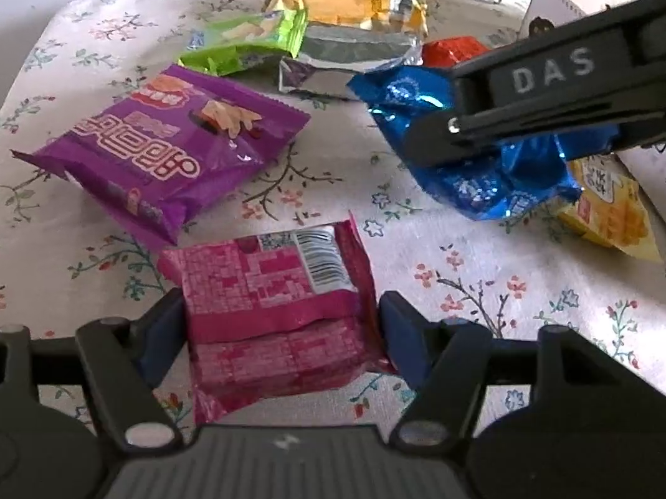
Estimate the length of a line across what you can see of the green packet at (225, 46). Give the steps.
Real span ≈ 8.0 cm
Opposite edges: (178, 58), (305, 28)
Span in pixels = sqrt((305 - 178)^2 + (58 - 28)^2) = 130 px
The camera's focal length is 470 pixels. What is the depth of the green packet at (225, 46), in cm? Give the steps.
Distance from the camera = focal length * real span / span in pixels = 470 * 8.0 / 130 = 28.9 cm
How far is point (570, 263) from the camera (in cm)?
19.6
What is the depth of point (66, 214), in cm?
20.2
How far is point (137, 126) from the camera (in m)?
0.20
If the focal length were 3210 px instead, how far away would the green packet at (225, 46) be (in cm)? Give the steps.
Distance from the camera = focal length * real span / span in pixels = 3210 * 8.0 / 130 = 197.5 cm
